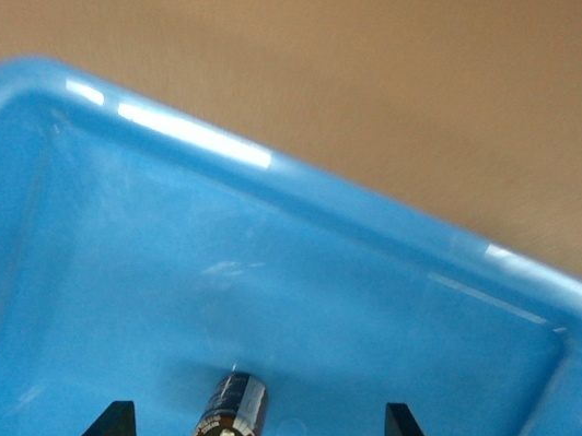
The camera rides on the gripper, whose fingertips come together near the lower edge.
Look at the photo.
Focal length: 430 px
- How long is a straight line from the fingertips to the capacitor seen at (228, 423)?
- 0.026 metres
